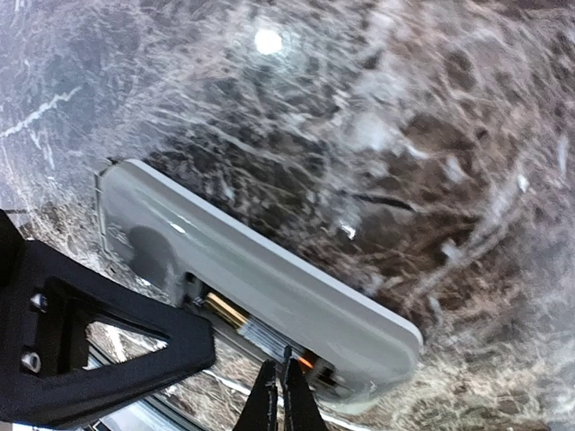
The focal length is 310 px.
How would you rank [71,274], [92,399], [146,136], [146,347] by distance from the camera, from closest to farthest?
[92,399]
[71,274]
[146,136]
[146,347]

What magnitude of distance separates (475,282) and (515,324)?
0.075 ft

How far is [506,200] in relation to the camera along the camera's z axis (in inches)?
2.54

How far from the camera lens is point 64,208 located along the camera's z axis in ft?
0.57

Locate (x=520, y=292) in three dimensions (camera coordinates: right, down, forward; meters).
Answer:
(0.071, 0.022, 0.070)

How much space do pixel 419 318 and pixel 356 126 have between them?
6.3 cm

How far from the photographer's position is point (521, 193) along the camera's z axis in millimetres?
62

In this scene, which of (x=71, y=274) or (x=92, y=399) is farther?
(x=71, y=274)

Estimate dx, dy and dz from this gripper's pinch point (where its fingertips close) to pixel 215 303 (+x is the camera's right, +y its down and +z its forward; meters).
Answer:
(-0.022, -0.023, 0.006)

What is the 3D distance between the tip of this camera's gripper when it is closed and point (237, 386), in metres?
0.08

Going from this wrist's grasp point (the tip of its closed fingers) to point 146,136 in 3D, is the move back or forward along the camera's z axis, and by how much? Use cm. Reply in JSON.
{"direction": "forward", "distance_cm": 1.8}

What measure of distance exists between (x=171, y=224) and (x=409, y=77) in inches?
3.21

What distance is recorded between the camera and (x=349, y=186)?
0.08 metres

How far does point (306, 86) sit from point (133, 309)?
0.298 feet

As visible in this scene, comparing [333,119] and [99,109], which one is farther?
[99,109]

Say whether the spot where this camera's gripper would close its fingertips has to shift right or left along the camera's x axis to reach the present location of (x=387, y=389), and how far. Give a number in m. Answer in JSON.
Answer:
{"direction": "right", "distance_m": 0.033}

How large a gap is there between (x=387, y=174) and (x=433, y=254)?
2.7cm

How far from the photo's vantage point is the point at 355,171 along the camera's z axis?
81mm

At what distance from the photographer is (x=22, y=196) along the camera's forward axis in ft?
0.72

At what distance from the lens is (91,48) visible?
4.31 inches

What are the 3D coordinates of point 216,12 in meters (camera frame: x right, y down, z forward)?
(-0.020, -0.063, 0.080)

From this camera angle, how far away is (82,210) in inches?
6.29

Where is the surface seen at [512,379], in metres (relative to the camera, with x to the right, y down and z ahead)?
(0.085, 0.060, 0.079)

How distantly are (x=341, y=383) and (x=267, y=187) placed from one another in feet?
0.22

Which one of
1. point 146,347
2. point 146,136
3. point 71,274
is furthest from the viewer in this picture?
point 146,347

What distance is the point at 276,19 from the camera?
74 mm
